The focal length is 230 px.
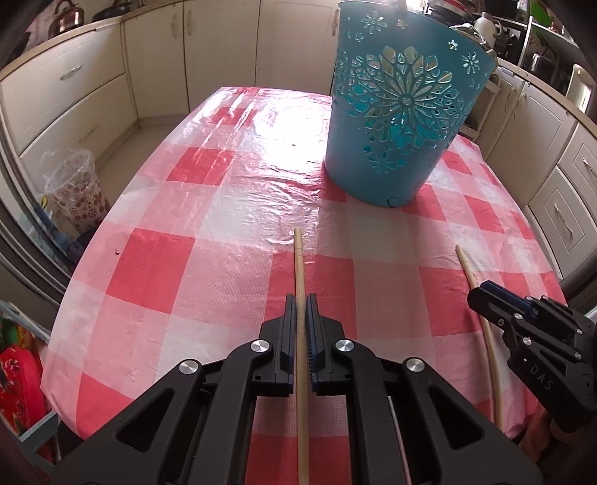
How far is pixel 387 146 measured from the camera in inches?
5.73

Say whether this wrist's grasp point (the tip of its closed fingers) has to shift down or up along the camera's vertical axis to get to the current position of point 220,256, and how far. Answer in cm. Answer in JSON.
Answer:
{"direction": "up", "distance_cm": 2.6}

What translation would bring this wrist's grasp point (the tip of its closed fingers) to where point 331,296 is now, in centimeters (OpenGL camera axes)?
(2.1, 0.1, -0.8)

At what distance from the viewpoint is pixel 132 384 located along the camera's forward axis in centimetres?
8.4

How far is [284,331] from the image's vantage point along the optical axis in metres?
0.087

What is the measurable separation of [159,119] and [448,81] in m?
1.456

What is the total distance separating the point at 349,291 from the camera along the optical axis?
5.61 inches

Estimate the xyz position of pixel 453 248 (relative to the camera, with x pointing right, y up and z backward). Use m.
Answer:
(0.145, -0.006, -0.177)

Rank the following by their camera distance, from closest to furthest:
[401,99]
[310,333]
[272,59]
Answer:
1. [310,333]
2. [401,99]
3. [272,59]

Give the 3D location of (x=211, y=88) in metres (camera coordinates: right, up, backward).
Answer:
(-0.440, 0.790, -0.925)

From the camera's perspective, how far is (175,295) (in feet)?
0.406

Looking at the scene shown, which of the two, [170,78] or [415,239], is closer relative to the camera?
[415,239]

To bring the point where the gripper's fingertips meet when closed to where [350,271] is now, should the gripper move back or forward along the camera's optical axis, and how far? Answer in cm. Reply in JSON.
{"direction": "forward", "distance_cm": 2.1}

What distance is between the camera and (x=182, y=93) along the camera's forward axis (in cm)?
92.2

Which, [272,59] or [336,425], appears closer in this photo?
[336,425]

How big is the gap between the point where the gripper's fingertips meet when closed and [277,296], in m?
0.012

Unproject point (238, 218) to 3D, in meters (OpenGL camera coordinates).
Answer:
(-0.043, 0.018, -0.166)

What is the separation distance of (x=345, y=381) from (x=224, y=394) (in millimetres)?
38

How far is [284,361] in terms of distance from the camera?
0.237 ft

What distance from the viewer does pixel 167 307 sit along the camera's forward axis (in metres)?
0.118

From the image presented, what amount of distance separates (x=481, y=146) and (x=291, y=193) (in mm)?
1171

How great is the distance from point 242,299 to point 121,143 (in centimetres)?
140.7

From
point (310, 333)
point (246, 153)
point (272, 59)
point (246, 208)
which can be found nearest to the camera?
point (310, 333)

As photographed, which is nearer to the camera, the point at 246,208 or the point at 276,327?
the point at 276,327

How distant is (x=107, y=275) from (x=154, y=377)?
7.9cm

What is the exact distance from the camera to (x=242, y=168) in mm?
201

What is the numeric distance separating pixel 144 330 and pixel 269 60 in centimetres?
115.0
